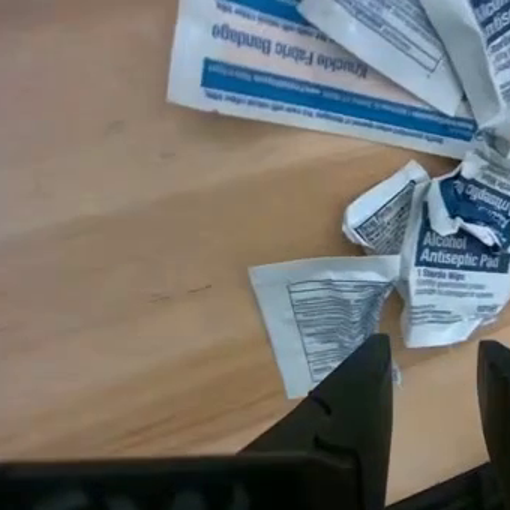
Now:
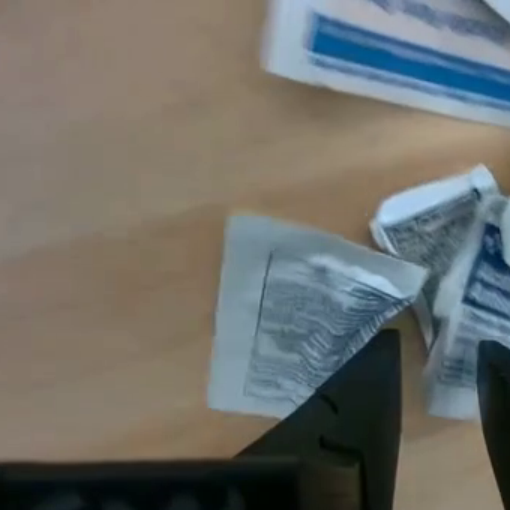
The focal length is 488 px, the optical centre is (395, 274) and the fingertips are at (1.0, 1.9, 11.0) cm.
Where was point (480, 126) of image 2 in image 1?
[353, 141]
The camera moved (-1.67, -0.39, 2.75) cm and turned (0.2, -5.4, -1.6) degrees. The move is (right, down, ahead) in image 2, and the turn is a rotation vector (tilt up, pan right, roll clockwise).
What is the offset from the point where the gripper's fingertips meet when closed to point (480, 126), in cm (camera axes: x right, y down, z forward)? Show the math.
Same point in image 1: (353, 141)
Lens distortion: small
Without the rotation = (353, 141) rotated by (-0.2, 5.4, 1.6) degrees = (403, 143)
Shift in x = 403 - 480 = -77 px
Pixels from centre = 403 - 395 = 8 px
Depth = (focal length * move right - pixels from centre * move ahead) / shift = (488 * (-1.67) - 8 * 2.75) / (-77) = (-814.96 - 22) / (-77) = -836.96 / (-77) = 10.9 cm
Right of the camera = (x - centre x) * depth / focal length = (480 - 395) * 10.9 / 488 = 1.9 cm
Down from the camera = (y - centre y) * depth / focal length = (126 - 274) * 10.9 / 488 = -3.3 cm
From the fingertips = (right, down, depth) - fingertips = (1.9, -3.3, 10.9) - (1.0, 1.9, 11.0) = (0.9, -5.2, -0.1) cm
If I closed now, would that point be between the fingertips? no
